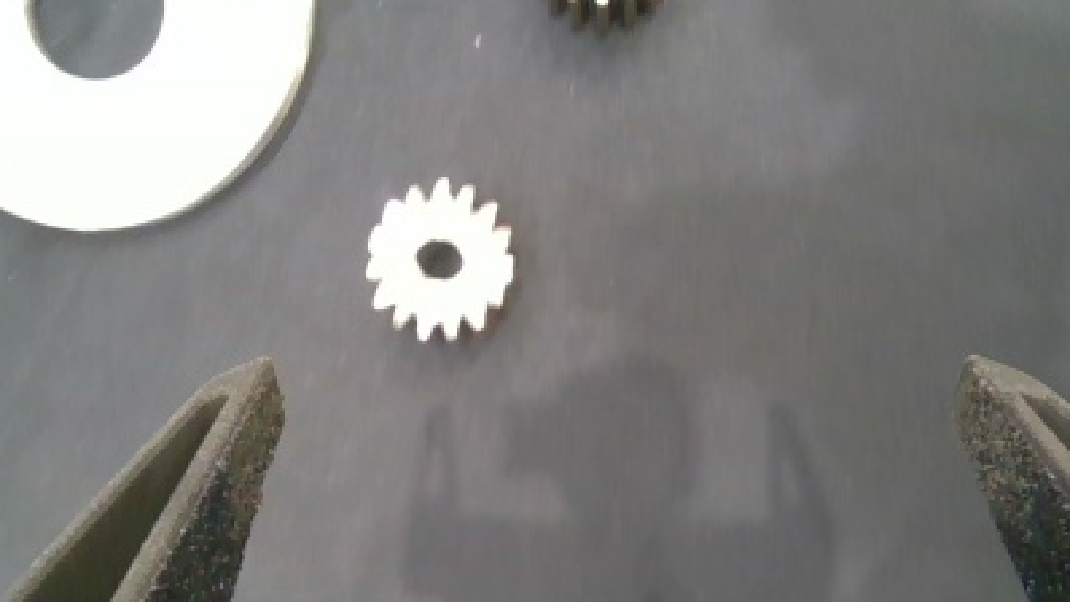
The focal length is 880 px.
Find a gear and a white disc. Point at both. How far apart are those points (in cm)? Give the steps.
Gear: at (436, 240), depth ≈ 25.6 cm
White disc: at (90, 154), depth ≈ 27.5 cm
Difference in the image plane ≈ 11.7 cm
Depth difference = 27.5 − 25.6 = 1.9 cm
Straight-line distance = √(difference in the image plane² + depth difference²) = √(11.7² + 1.9²) = 11.9 cm
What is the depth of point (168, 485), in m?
0.100
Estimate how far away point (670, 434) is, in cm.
27.1
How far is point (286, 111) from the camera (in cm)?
27.4
